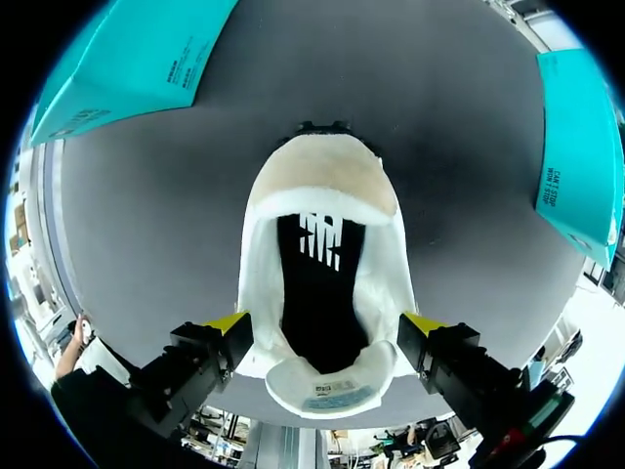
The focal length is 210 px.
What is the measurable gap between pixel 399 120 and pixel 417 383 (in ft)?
1.37

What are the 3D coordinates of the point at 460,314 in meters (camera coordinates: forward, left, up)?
(0.229, -0.188, -0.102)

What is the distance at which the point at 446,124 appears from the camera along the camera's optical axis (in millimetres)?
145

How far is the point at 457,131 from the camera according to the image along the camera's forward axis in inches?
5.78

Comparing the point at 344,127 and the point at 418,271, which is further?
the point at 418,271

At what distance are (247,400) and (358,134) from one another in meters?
0.50

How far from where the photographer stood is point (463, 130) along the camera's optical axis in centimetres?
14.6

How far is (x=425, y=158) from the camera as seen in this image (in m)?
0.16

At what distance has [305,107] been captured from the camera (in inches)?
5.62

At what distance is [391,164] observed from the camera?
161 mm

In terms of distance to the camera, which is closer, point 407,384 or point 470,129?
point 470,129

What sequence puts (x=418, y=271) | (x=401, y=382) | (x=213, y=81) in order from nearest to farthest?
(x=213, y=81) → (x=418, y=271) → (x=401, y=382)

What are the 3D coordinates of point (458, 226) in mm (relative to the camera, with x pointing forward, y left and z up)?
(182, -138, 15)

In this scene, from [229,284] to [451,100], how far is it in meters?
0.30

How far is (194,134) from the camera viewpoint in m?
0.14

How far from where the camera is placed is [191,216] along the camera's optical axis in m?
0.17

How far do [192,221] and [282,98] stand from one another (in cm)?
14.5

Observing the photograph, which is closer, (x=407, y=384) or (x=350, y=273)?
(x=350, y=273)

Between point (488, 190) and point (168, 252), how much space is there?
370 mm

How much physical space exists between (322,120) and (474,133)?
15.2 cm

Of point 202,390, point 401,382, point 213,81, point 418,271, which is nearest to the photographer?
point 202,390

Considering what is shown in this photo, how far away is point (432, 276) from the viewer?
0.20 metres

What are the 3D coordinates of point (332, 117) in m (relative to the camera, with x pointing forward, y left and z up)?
(0.146, -0.005, 0.100)
